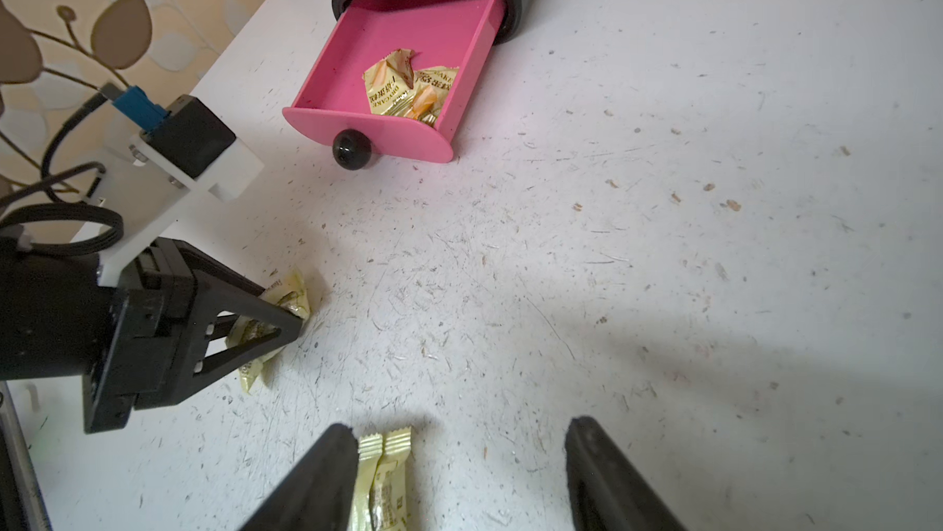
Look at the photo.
- In the photo, does the knob located at (x=354, y=147) appear to the left of the hand?
= Yes
- Give the end-effector-frame move to the pale yellow packet located at (x=389, y=508), all three parts. (Unit: inches) Number only. Use signs: + is right and down and forward.
= -1.2, +3.4, +1.2
- camera to the knob located at (x=354, y=147) distance pls
(Unit: inches) Number only.
= 10.9
- in gripper frame, up/down to the knob located at (x=354, y=147)? (Unit: inches) Number only. Use signs: + is down.
= -1.1
